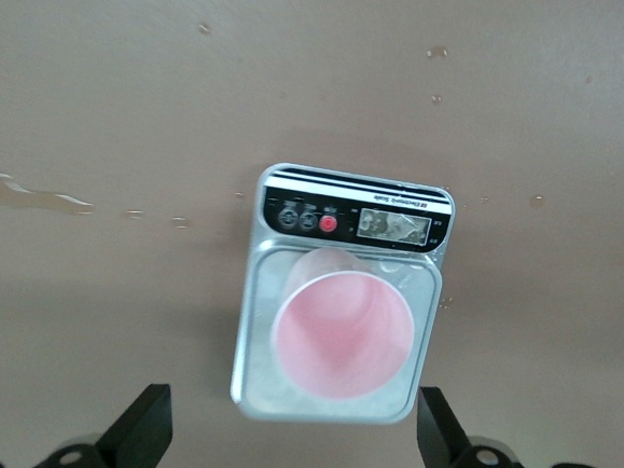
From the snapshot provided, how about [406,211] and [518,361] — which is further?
[518,361]

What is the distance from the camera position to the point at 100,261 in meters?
0.320

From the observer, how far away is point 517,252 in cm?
35.3

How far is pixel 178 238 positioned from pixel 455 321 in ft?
0.806

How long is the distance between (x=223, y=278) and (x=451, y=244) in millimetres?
188

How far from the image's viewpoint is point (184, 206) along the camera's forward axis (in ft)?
1.031

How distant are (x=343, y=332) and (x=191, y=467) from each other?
21.0cm

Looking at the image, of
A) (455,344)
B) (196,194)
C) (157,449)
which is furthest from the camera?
(455,344)

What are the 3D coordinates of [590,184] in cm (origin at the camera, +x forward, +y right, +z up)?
(34.1, 23.3, 4.1)

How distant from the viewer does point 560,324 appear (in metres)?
0.380

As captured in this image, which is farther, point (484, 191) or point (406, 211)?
point (484, 191)

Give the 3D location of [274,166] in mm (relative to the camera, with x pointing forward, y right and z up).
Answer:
(291, -26, 47)

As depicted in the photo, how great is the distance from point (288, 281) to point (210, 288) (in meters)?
0.078

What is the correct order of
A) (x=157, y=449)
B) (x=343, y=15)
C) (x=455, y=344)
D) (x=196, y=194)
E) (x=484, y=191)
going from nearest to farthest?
(x=157, y=449) → (x=343, y=15) → (x=196, y=194) → (x=484, y=191) → (x=455, y=344)

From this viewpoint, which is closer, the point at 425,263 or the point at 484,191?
the point at 425,263

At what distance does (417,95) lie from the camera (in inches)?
12.04

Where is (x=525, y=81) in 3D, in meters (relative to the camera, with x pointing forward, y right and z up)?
(0.310, 0.161, 0.115)

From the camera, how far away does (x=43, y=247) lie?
1.025ft

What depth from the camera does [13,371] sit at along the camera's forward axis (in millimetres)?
340

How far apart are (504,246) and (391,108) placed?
0.154 m

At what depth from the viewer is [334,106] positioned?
0.303 m

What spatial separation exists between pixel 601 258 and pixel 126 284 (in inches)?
15.97

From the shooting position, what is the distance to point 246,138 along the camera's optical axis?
0.997ft
